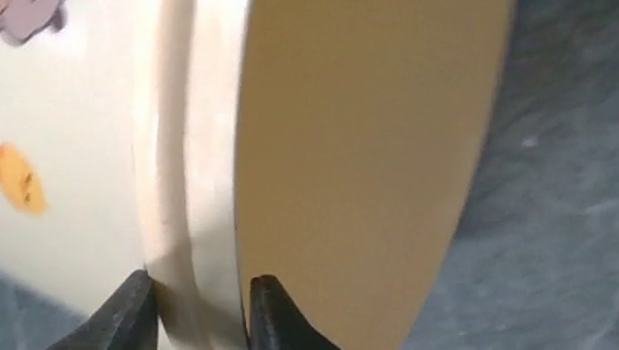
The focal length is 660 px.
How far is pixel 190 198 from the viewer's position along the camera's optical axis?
12.0 cm

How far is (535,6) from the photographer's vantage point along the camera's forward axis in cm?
31.7

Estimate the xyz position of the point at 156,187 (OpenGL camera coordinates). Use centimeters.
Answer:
(-2.8, -0.2, -11.8)

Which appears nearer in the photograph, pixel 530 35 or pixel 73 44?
pixel 73 44

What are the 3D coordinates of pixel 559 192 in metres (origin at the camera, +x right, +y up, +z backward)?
(0.112, -0.008, -0.312)

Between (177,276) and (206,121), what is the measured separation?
0.111 ft

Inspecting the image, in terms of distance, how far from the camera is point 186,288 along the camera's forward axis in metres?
0.128

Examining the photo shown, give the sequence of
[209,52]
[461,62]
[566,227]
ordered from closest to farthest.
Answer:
[209,52] → [461,62] → [566,227]

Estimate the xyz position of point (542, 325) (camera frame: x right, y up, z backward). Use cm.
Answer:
(10.7, -7.0, -31.3)

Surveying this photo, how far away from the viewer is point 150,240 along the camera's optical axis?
0.126 m

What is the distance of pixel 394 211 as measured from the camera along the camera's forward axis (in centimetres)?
21.2

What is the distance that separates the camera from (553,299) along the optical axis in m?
0.312

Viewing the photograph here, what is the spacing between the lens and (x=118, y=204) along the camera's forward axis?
133 mm

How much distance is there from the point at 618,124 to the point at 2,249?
0.853ft

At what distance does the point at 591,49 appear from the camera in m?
0.309

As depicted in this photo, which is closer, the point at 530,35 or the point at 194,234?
the point at 194,234

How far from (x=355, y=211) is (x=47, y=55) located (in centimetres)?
9.9

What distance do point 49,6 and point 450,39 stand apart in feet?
0.426

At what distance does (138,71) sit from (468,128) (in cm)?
15.3

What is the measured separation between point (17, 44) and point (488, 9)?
0.514 ft

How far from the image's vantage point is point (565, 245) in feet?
1.019

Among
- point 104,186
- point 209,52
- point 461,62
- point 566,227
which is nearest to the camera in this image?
point 209,52

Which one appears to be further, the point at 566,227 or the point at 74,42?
the point at 566,227
